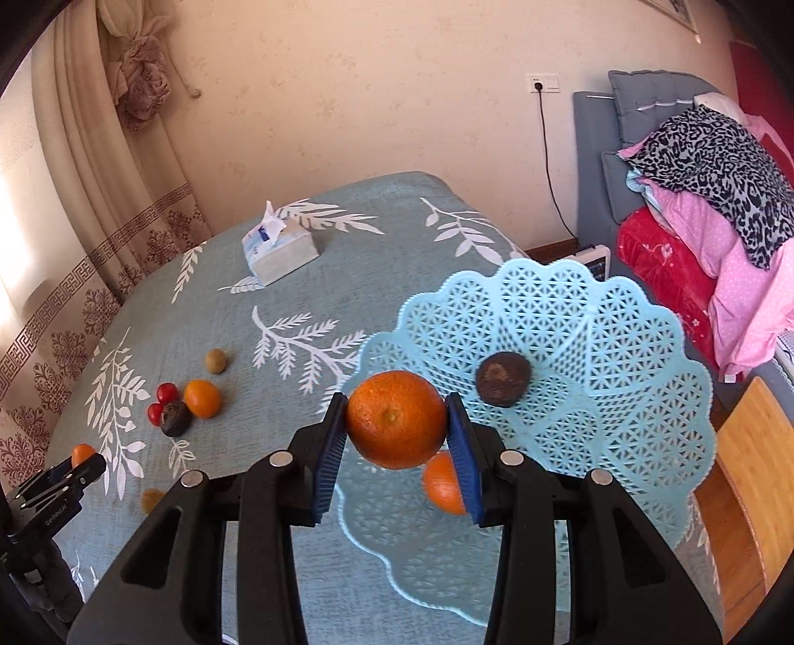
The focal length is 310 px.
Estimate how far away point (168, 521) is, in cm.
4.7
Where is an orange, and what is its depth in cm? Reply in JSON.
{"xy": [395, 411], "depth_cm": 10.4}
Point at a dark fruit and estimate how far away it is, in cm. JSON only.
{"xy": [502, 375], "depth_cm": 17.9}
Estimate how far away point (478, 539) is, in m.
0.131
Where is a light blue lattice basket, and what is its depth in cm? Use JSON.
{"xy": [616, 397], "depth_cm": 15.3}
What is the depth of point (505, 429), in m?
0.178
